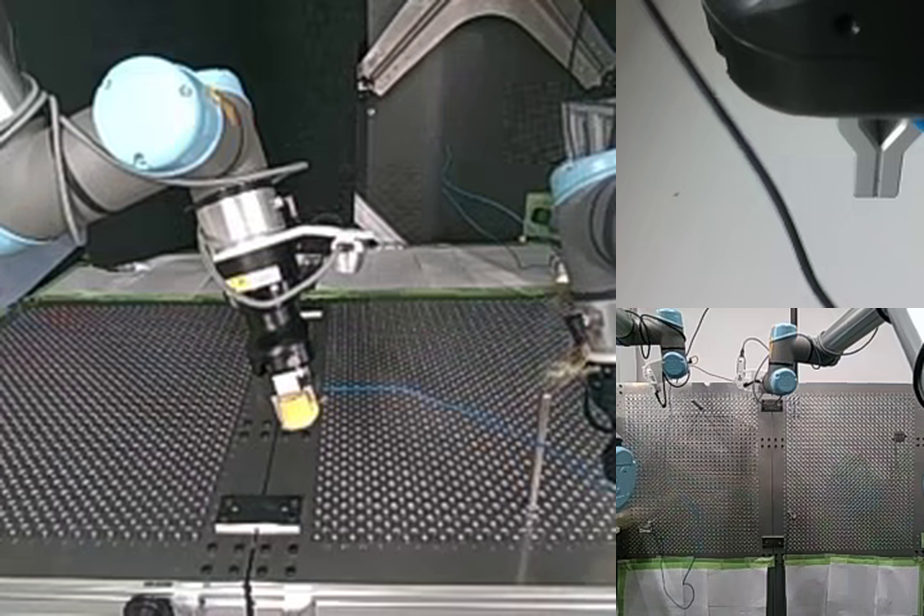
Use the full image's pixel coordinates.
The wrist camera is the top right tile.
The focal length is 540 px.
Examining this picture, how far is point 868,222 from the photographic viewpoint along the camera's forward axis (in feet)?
0.894

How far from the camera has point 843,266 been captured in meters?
0.265

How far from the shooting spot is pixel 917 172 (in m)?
0.276

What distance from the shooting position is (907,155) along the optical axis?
28.7cm

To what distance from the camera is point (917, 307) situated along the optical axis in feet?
0.767

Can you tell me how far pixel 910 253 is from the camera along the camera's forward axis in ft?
0.822

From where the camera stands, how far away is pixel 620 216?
36.7cm

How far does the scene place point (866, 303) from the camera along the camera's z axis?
247 mm

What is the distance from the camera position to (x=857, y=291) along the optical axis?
0.828ft
